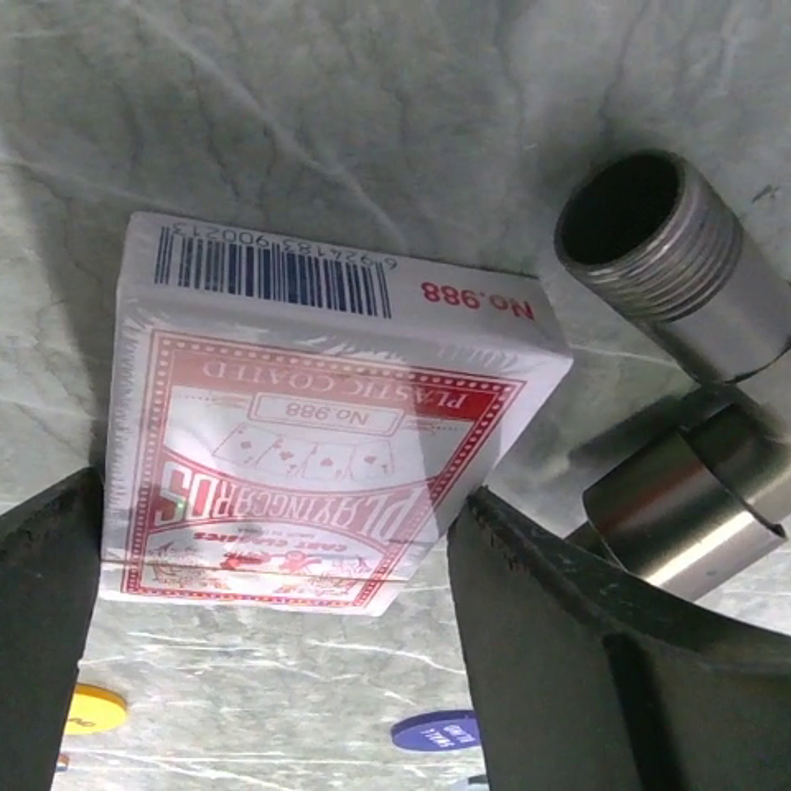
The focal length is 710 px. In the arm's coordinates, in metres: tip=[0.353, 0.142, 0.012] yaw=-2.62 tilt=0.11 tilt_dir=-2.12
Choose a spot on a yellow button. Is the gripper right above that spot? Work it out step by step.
Yellow button: at (96, 707)
Going straight down, the gripper lands at: (277, 483)
Error right in the picture ≈ -0.068 m
Error up in the picture ≈ -0.141 m
Picture right, in the arm's axes = (cos(yaw), sin(yaw)) = (cos(-2.62), sin(-2.62)) = (-0.867, -0.498)
Picture up, in the arm's axes = (-sin(yaw), cos(yaw)) = (0.498, -0.867)
Move = error right × picture right + error up × picture up = -0.068 × (-0.867, -0.498) + (-0.141) × (0.498, -0.867) = (-0.011, 0.156) m
Goal = tip + move = (0.353, 0.142) + (-0.011, 0.156) = (0.342, 0.298) m
Distance to move = √((-0.011)² + 0.156²) = 0.156 m
Lined up (within 0.02 m)? 0.156 ≥ 0.02, so no
